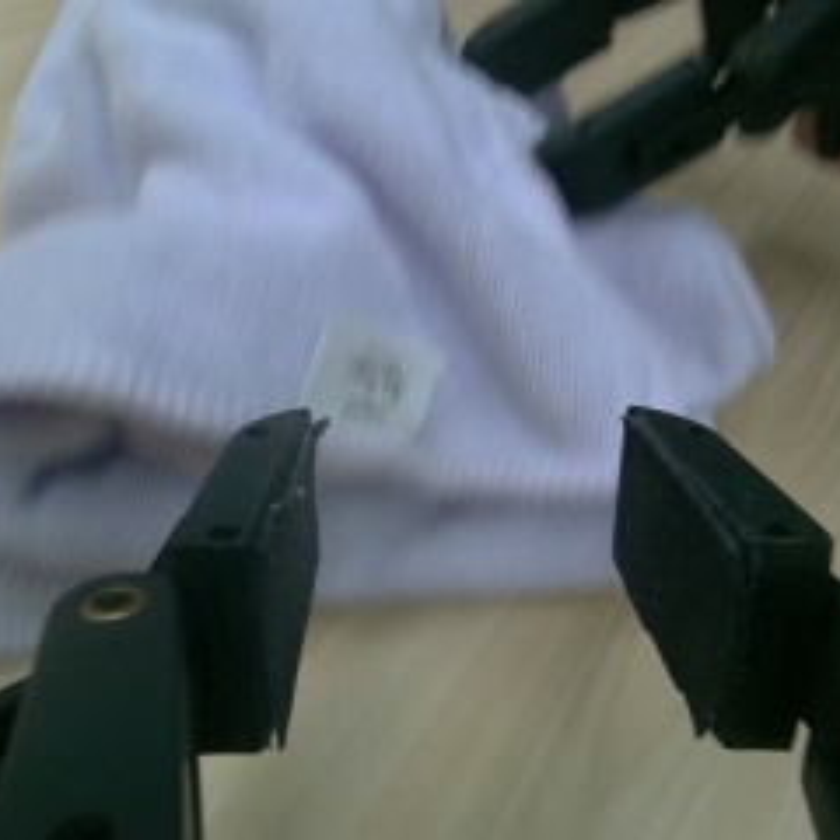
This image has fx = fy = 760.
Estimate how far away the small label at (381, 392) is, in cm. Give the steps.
Actual size ~ 2.6 cm
Endpoints: (308, 366), (424, 407)
Apparent size = sqrt((424 - 308)**2 + (407 - 366)**2) = 123 px
Distance = focal length * actual size / apparent size = 760 * 2.6 / 123 = 16.1 cm
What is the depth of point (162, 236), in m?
0.142
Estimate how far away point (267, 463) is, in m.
0.088
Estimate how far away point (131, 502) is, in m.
0.145
